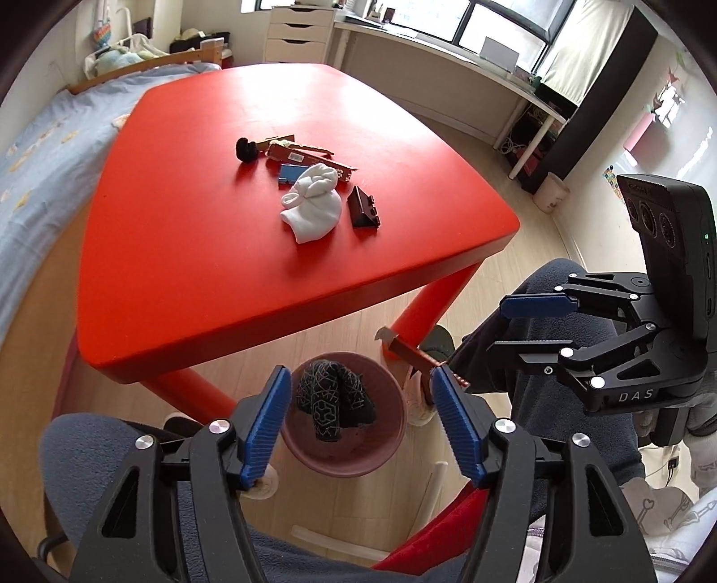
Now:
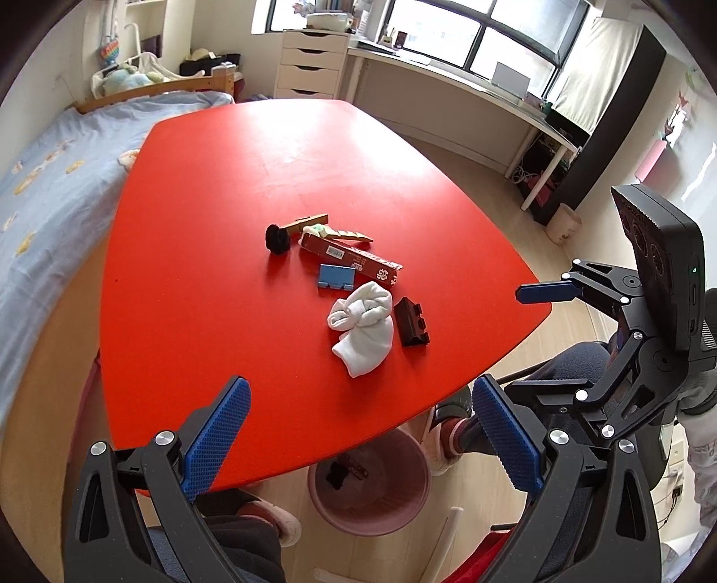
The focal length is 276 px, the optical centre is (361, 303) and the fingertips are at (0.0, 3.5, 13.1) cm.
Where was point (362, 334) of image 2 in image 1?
[309, 204]
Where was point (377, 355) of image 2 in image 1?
[324, 223]
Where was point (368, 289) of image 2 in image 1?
[316, 168]
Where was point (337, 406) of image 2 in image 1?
[282, 270]
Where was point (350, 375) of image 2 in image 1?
[297, 241]
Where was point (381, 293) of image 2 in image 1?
[327, 170]
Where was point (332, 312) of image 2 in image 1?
[285, 194]
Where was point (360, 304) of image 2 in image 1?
[308, 179]
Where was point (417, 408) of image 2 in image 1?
[363, 279]
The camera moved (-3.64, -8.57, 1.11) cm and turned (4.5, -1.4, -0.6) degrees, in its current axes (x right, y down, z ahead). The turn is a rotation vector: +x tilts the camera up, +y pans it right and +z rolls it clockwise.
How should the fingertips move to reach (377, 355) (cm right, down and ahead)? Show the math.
In image 1: (324, 223)
Lens distortion: small
Without the rotation = (324, 223) rotated by (-4.5, 1.4, 0.6) degrees = (332, 246)
Disparity in y = 246 - 355 = -109 px
Pixels from centre = 246 - 303 = -57 px
Depth = (focal length · move down - pixels from centre · move ahead) / disparity = (276 · (-8.57) - (-57) · 1.11) / (-109) = (-2365.32 - (-63.27)) / (-109) = -2302.05 / (-109) = 21.1 cm
Right of the camera = (x - centre x) · depth / focal length = (377 - 361) · 21.1 / 276 = 1.2 cm
Down from the camera = (y - centre y) · depth / focal length = (355 - 303) · 21.1 / 276 = 4.0 cm
From the fingertips = (right, down, depth) - fingertips = (1.2, 4.0, 21.1) - (0.0, 3.5, 13.1) = (1.2, 0.5, 8.0) cm
Between the fingers? no
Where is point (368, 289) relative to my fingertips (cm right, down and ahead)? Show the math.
In image 1: (316, 168)
Lens distortion: too large to triangulate
Depth ≈ 20.7 cm
Right of the camera = (x - centre x) · depth / focal length = (368 - 361) · 20.7 / 276 = 0.5 cm
Down from the camera = (y - centre y) · depth / focal length = (289 - 303) · 20.7 / 276 = -1.1 cm
From the fingertips = (right, down, depth) - fingertips = (0.5, -1.1, 20.7) - (0.0, 3.5, 13.1) = (0.5, -4.6, 7.6) cm
Between the fingers? no
